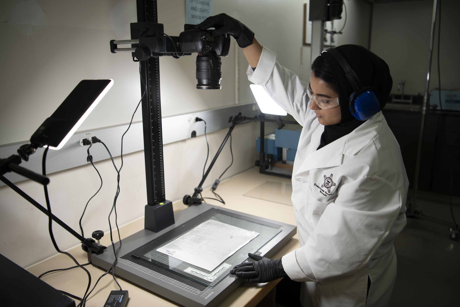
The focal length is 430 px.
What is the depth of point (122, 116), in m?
1.523
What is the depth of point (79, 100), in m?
1.111
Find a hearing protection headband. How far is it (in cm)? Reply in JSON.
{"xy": [360, 94], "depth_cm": 106.7}
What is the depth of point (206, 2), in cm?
180.9
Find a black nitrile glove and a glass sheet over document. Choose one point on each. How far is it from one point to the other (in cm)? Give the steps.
Black nitrile glove: at (228, 28), depth ≈ 126.6 cm
Glass sheet over document: at (226, 263), depth ≈ 125.5 cm
Gap in the image plane ≈ 68.1 cm
Depth gap = 126.6 - 125.5 = 1.1 cm
Distance = √(gap in the image plane² + depth gap²) = √(68.1² + 1.1²) = 68.1 cm
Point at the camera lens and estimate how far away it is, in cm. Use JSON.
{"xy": [209, 72], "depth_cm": 124.5}
